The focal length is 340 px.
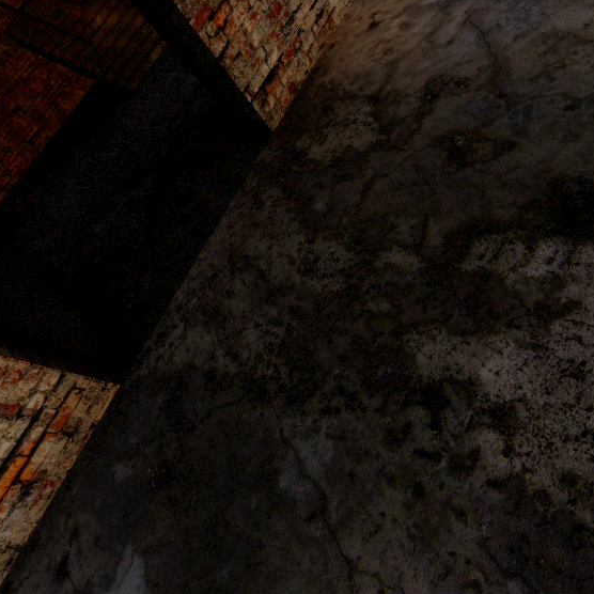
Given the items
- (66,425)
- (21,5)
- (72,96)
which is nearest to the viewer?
(66,425)

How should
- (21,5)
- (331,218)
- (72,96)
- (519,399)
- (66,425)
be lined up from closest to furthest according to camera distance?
(519,399) → (331,218) → (66,425) → (21,5) → (72,96)

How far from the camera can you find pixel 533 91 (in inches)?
67.8

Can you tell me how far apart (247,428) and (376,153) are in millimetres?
1822

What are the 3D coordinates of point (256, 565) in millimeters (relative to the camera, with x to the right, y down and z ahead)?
(-168, 1131, 1514)

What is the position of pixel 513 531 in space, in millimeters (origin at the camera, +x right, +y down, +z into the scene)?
(690, 742, 1118)

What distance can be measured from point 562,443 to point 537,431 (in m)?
0.07

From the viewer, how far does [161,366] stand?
7.93 ft

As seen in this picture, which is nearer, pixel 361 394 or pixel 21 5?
pixel 361 394

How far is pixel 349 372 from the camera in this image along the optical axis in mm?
1641

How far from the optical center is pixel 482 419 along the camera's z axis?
128 centimetres

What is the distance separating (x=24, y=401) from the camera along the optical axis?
2.16 meters

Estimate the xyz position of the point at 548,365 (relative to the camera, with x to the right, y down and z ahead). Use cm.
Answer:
(91, 24, 123)

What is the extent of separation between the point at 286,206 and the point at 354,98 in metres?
1.02

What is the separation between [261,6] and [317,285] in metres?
2.33

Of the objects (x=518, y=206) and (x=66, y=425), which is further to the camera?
(x=66, y=425)

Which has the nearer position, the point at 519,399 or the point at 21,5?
the point at 519,399

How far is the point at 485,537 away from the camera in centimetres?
115

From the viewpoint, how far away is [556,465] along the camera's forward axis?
112 centimetres

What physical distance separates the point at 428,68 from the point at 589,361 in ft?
6.77

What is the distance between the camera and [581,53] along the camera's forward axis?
166 centimetres

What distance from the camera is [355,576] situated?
130 centimetres

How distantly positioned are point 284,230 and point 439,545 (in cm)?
181
